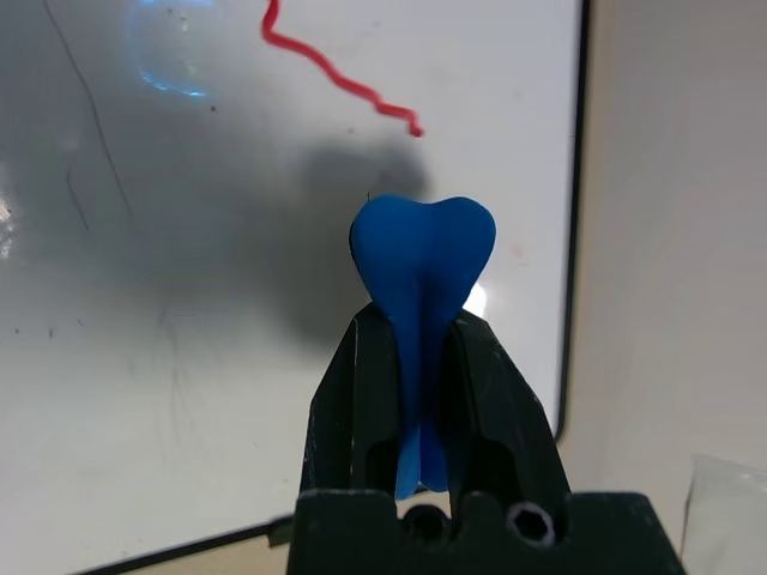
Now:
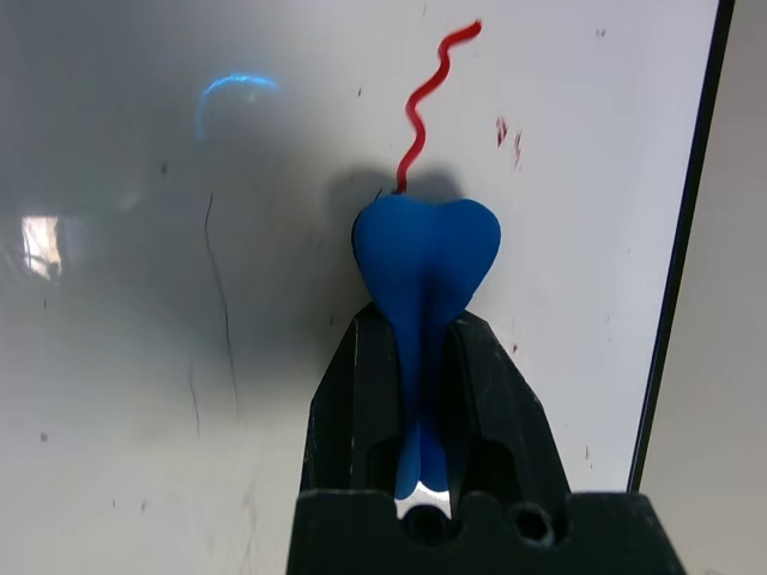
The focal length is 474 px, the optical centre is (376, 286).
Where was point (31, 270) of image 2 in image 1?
out of view
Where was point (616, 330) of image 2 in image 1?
[522, 119]
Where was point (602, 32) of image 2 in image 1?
out of view
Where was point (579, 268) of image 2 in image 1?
[470, 48]
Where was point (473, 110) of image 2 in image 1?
out of view
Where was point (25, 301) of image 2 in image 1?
out of view
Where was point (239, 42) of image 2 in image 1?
out of view
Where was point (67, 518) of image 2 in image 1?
out of view
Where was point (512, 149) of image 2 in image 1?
out of view
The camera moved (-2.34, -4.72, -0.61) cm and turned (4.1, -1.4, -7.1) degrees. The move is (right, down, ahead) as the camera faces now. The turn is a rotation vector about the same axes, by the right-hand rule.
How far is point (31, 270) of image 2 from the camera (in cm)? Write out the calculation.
Match in image 1: out of view, so can't triangulate
Depth by eye ≈ 11.0 cm
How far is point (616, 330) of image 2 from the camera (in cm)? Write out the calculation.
Match in image 1: (522, 119)
Lens distortion: small
Without the rotation = (522, 119) rotated by (-4.1, 1.4, 7.1) degrees = (549, 175)
Parallax in y = 175 - 330 = -155 px
Pixels from centre = 175 - 286 = -111 px
Depth = (focal length * move down - pixels from centre * move ahead) / parallax = (474 * (-4.72) - (-111) * (-0.61)) / (-155) = (-2237.28 - 67.71) / (-155) = -2304.99 / (-155) = 14.9 cm
